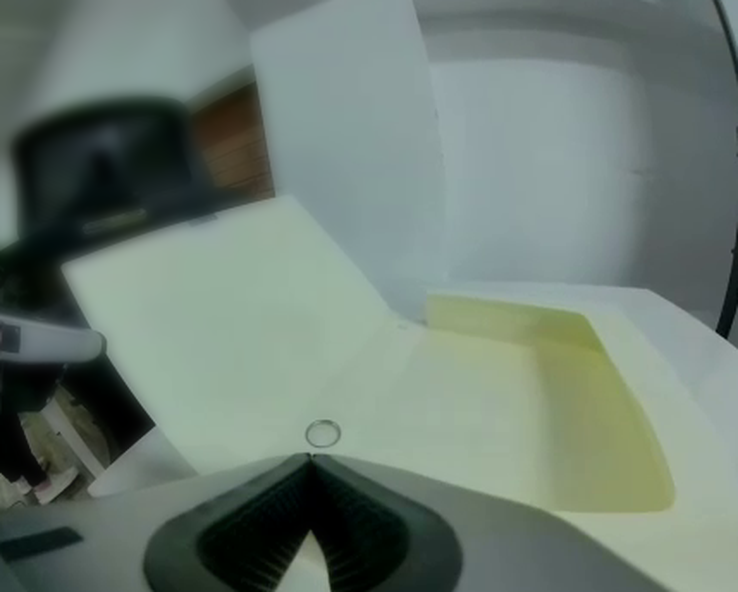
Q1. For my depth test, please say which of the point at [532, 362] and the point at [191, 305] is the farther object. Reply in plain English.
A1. The point at [532, 362] is farther.

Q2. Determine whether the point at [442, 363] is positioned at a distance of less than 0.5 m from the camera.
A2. yes

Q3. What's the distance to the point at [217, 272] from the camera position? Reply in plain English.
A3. Roughly 0.237 m.

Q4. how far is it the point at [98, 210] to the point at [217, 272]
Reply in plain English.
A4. It's about 0.209 m.

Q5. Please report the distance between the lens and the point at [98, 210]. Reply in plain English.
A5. Close to 0.220 m.

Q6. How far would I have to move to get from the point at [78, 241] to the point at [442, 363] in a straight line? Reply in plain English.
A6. They're about 0.483 m apart.

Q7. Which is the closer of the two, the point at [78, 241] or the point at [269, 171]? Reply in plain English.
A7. I'd say the point at [78, 241].

